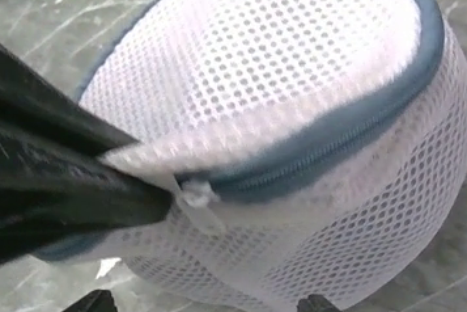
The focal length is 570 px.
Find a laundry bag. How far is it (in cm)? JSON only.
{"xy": [268, 17], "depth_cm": 19.1}
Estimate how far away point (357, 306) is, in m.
0.259
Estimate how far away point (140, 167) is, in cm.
14.8
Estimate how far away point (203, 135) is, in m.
0.143
